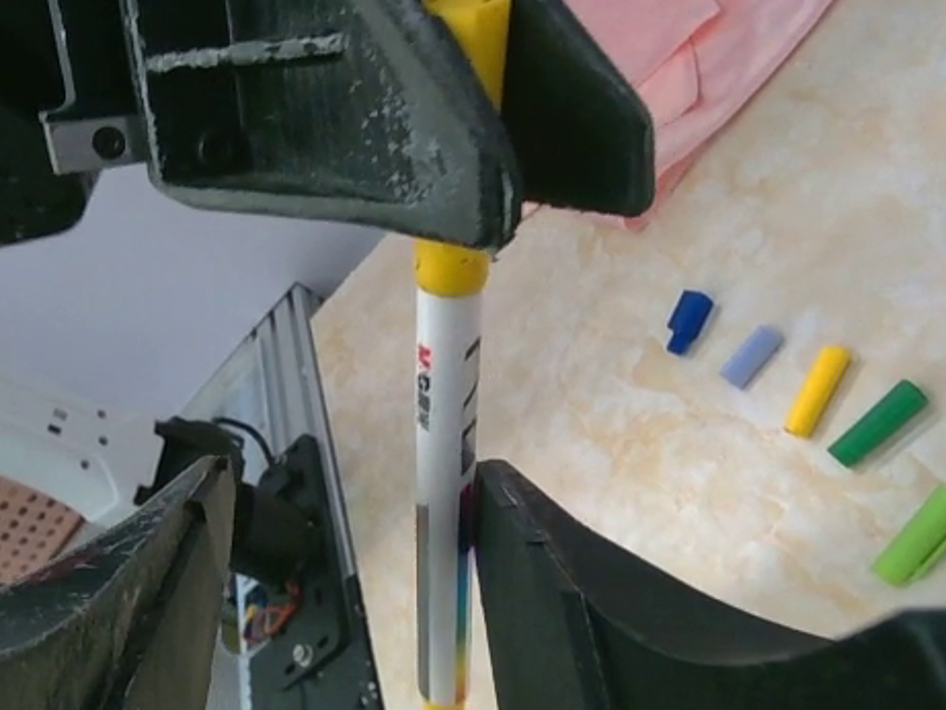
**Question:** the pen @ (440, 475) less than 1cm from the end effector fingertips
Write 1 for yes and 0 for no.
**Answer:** 0

